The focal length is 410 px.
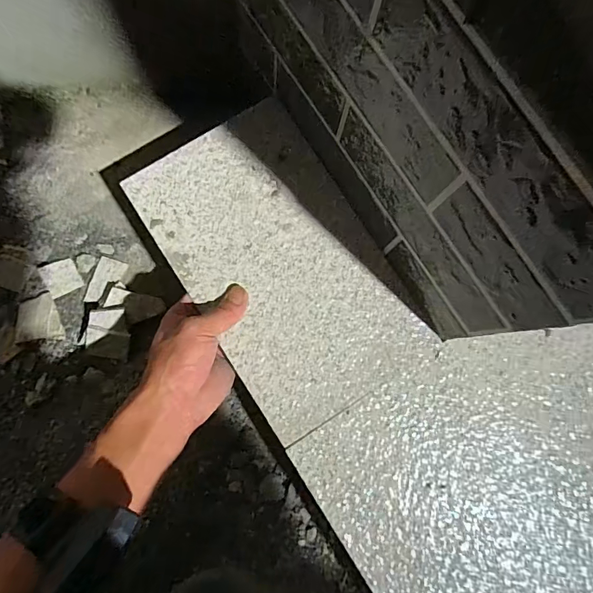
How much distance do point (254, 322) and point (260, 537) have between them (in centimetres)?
23.1

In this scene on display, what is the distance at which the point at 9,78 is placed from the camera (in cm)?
49.4

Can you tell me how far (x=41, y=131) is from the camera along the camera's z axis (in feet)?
1.64

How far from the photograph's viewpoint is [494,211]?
228 millimetres

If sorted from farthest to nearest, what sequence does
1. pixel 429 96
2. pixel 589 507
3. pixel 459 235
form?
1. pixel 589 507
2. pixel 459 235
3. pixel 429 96

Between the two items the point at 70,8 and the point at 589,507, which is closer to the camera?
the point at 589,507

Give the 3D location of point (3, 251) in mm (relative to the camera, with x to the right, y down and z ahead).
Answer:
(-331, -51, 468)

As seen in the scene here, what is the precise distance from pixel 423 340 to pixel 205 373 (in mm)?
205

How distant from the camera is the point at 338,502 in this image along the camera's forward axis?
1.224ft

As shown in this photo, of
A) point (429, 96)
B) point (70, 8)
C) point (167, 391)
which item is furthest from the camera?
point (70, 8)

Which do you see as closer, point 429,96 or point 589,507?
point 429,96

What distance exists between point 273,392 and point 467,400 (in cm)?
18.3

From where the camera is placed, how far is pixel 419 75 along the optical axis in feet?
0.72

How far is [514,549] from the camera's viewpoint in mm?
369

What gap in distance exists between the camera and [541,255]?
214mm

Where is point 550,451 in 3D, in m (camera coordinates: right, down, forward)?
(0.238, 0.145, 0.388)

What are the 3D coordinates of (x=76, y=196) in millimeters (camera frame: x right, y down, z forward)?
(-262, -119, 494)

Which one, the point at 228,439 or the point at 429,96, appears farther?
the point at 228,439

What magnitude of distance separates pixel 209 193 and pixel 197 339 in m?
0.15

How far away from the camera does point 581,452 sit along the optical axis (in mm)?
389

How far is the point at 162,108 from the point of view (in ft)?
1.69

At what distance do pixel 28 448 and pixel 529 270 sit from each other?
1.630 feet

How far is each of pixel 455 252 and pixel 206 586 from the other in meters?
0.38
